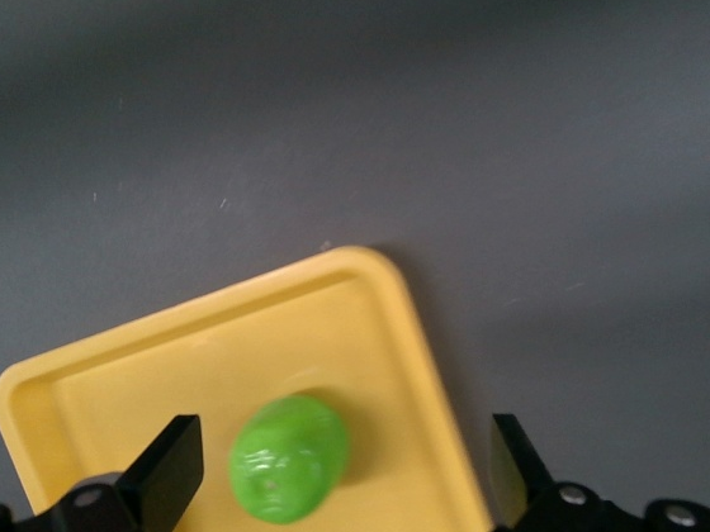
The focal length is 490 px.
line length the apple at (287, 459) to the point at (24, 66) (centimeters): 33.6
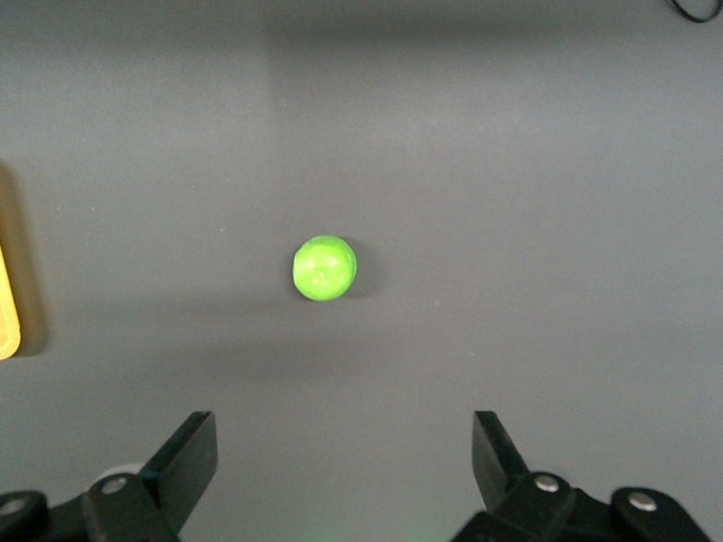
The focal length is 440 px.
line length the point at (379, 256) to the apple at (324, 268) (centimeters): 9.0
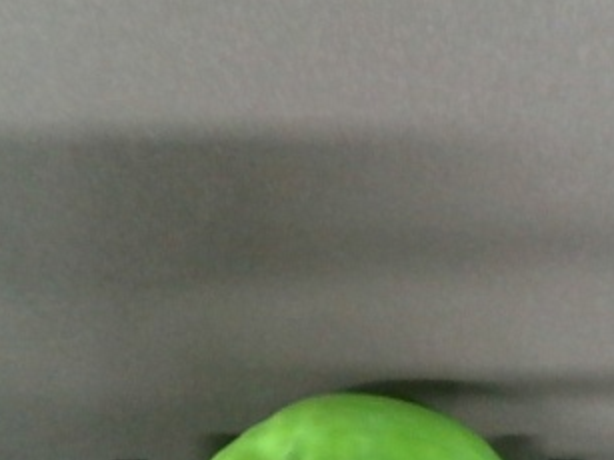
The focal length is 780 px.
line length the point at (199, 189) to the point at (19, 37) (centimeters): 4.2
